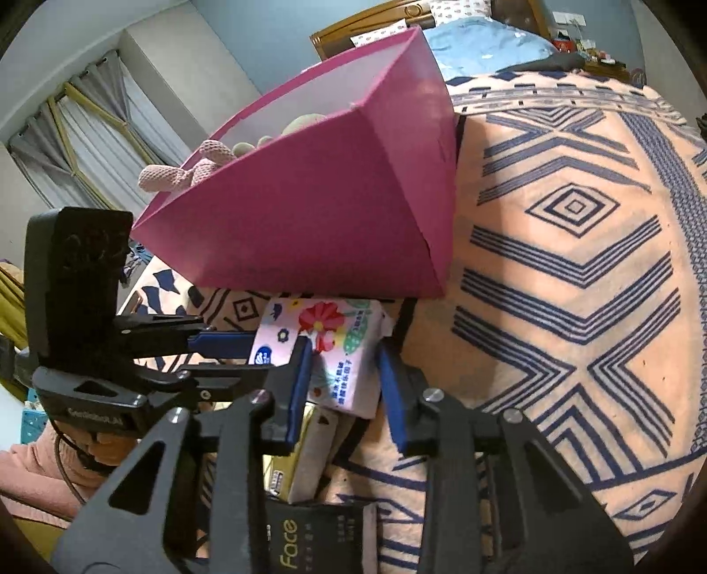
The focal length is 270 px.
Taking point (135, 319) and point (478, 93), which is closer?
point (135, 319)

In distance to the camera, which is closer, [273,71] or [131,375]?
[131,375]

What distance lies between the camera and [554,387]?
8.4 centimetres

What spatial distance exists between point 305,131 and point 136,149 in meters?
2.836

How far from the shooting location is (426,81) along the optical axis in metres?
0.137

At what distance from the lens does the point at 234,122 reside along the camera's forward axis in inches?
13.21

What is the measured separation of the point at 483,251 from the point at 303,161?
113 mm

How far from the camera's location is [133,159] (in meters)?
1.807

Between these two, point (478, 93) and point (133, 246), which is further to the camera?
point (133, 246)

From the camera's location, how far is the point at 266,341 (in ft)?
0.479

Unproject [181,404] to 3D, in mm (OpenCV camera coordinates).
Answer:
(-72, 57, 97)

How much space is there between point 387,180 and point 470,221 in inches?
3.92

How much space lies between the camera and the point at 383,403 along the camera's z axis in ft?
0.406

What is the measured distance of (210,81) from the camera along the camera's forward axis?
190.7 cm

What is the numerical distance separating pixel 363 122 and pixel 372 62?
245 millimetres

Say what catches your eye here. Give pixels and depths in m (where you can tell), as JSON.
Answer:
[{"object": "pink flowered tissue pack", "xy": [329, 349], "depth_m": 0.122}, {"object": "magenta box", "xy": [317, 211], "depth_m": 0.111}, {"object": "cream-yellow tissue pack", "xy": [292, 464], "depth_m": 0.100}, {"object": "bed headboard", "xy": [362, 30]}]

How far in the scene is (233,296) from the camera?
242mm

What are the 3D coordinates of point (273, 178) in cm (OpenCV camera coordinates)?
(-2.7, -3.9, 10.1)
